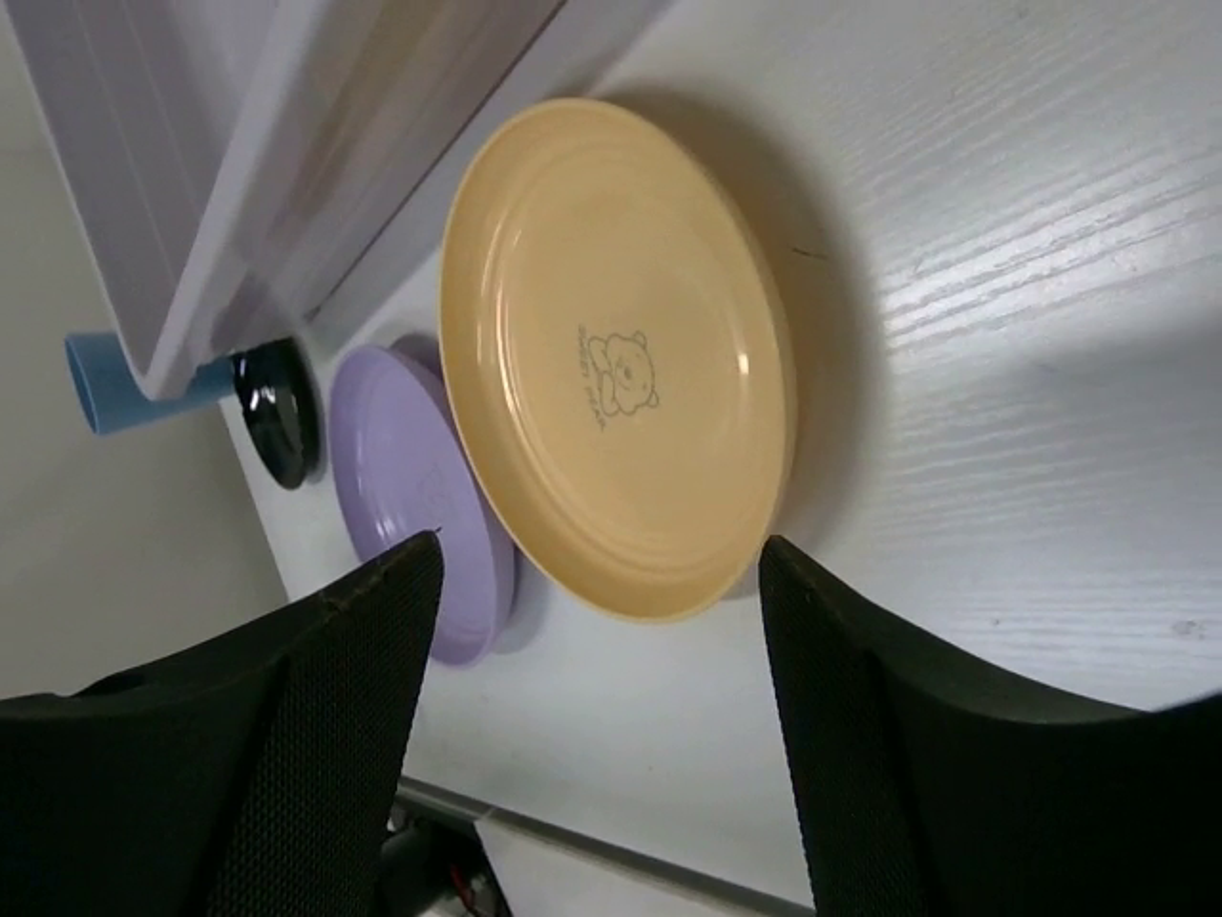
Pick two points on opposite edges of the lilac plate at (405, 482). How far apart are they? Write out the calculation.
Physical span ≈ 20.3 cm
Opposite edges: (349, 356), (483, 658)
Span in pixels = √((483 - 349)² + (658 - 356)²) = 330 px
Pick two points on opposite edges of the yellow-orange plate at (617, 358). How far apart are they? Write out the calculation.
Physical span ≈ 19.2 cm
Opposite edges: (568, 100), (666, 620)
Span in pixels = √((666 - 568)² + (620 - 100)²) = 529 px
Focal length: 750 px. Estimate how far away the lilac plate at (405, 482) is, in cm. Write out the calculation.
Depth = focal length × physical span / span in pixels = 750 × 20.3 / 330 = 46.1 cm
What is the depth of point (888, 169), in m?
0.20
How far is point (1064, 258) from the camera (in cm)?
17.8
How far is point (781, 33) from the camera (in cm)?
21.6
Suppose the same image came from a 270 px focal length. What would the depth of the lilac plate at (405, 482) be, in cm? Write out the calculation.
Depth = focal length × physical span / span in pixels = 270 × 20.3 / 330 = 16.6 cm
